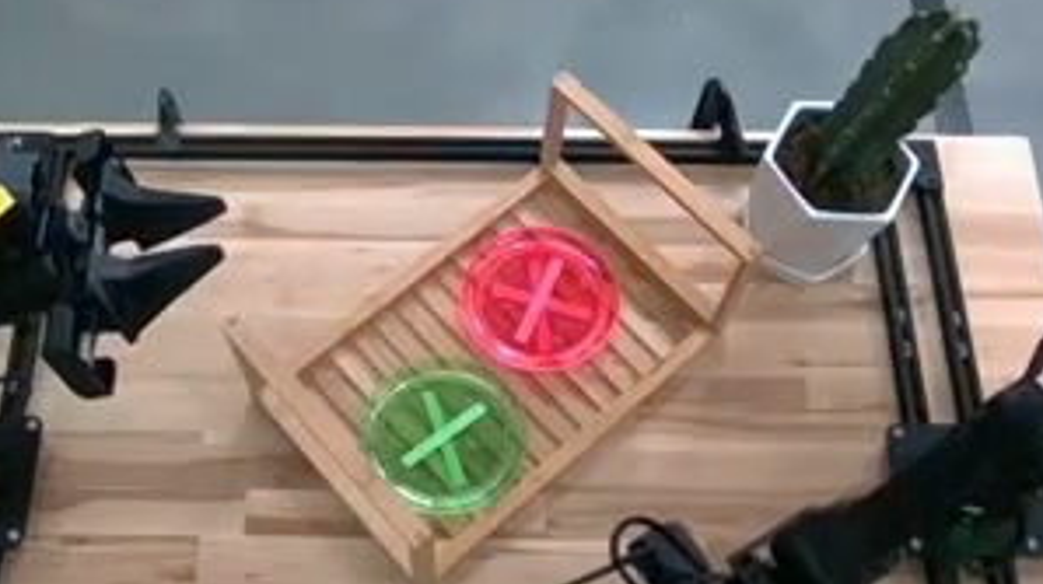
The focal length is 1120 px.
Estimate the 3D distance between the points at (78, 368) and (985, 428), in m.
0.543
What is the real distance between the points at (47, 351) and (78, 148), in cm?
15.7
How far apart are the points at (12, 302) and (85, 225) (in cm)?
6.4
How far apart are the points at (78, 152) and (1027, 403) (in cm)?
60.5
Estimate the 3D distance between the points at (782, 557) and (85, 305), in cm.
50.8
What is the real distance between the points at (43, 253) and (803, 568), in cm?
55.2
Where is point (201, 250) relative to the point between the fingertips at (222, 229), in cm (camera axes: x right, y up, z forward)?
-0.9, -1.4, -1.7
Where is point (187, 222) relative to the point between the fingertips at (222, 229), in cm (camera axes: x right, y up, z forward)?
-2.6, 0.6, 2.1
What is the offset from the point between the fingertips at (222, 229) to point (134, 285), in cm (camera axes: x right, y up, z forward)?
-5.0, -3.4, -1.2
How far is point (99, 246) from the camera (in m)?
0.688
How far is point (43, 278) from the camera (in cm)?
65.7
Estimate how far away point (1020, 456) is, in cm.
67.1
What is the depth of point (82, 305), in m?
0.644
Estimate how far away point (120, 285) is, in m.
0.653
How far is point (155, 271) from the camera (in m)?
0.656
